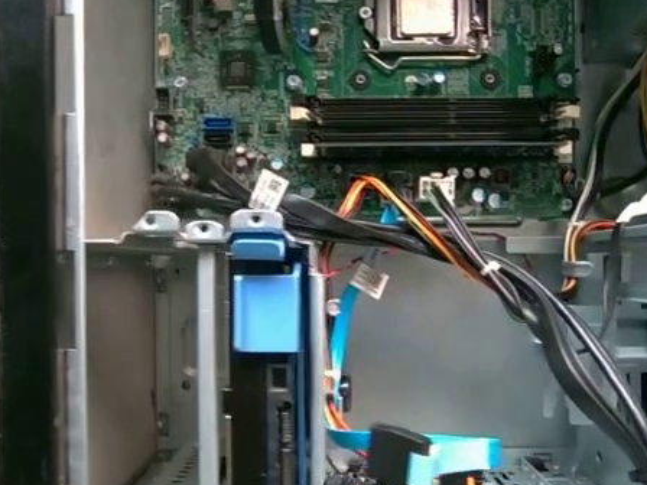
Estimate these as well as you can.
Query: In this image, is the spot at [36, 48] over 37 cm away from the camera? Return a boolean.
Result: false
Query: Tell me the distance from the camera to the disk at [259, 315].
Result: In camera coordinates, the disk at [259, 315] has a depth of 19.1 cm.
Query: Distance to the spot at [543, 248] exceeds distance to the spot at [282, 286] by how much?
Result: From the viewpoint, the spot at [543, 248] is farther than the spot at [282, 286] by approximately 14.4 cm.
